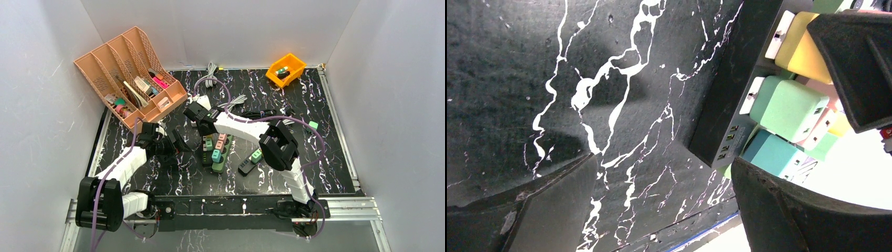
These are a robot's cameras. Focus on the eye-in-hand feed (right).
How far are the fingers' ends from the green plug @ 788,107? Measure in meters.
0.104 metres.

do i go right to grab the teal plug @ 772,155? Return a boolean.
True

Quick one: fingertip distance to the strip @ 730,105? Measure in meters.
0.076 metres.

